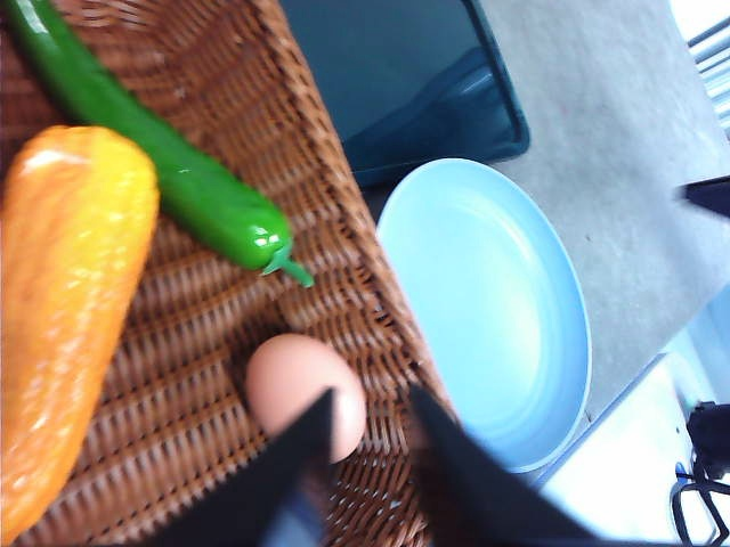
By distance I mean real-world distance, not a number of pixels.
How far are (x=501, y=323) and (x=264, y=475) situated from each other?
1.017 ft

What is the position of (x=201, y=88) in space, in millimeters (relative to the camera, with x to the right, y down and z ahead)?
(-87, -91, 255)

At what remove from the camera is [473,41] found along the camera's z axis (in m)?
0.45

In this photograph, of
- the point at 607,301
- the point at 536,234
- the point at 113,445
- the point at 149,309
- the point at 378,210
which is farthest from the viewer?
the point at 607,301

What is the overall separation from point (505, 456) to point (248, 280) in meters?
0.20

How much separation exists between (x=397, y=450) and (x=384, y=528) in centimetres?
3.6

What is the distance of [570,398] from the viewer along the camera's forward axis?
37.8 centimetres

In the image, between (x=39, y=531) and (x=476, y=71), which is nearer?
(x=39, y=531)

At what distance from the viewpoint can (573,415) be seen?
0.37 meters

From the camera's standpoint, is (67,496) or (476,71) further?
(476,71)

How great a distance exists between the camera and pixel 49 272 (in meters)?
0.16

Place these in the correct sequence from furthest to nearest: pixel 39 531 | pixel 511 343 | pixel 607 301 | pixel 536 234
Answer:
pixel 607 301 > pixel 536 234 > pixel 511 343 > pixel 39 531

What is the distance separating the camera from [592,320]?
44.9 cm

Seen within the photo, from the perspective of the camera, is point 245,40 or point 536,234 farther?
point 536,234

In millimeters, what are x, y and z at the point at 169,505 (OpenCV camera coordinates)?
(-83, 92, 207)

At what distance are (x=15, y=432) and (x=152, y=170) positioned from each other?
0.323 ft

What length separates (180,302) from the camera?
0.756 ft

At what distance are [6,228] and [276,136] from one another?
11.5cm

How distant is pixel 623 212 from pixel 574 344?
0.21 meters

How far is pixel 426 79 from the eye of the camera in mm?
391

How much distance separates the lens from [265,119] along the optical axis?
24.1cm

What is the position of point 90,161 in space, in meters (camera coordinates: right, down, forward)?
(-0.098, -0.038, 0.177)

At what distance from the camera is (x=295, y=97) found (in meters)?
0.23
